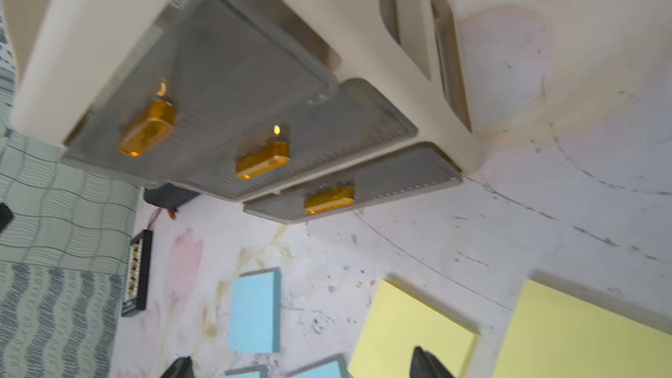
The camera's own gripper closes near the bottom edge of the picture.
**The gold handle @ [331, 199] — depth?**
257 millimetres

**How big is the sideways gap from the hand to the gold handle @ [331, 199], and which way?**
24 millimetres to the right

